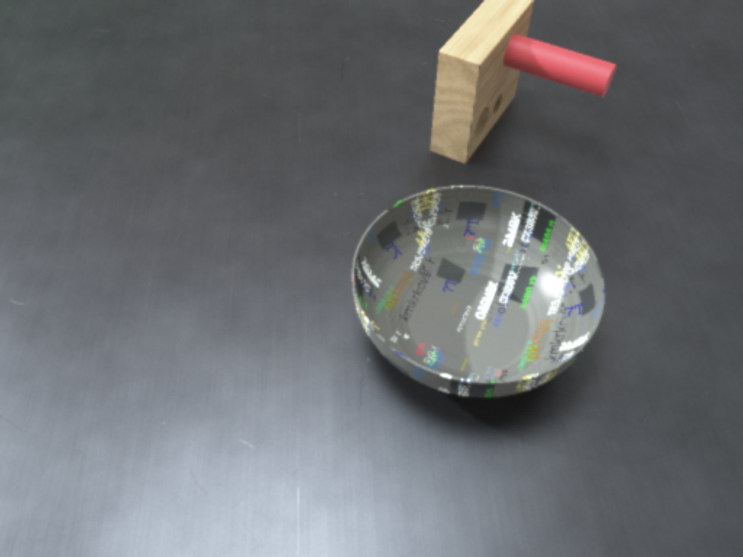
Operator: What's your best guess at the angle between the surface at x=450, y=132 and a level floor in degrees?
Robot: 90
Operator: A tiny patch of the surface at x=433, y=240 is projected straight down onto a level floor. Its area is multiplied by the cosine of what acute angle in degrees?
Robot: 43
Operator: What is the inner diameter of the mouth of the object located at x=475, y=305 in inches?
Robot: 4.7
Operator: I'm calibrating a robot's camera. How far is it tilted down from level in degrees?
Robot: 52
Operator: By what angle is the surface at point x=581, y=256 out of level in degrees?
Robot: 82
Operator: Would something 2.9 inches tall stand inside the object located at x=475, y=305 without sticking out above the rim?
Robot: No.
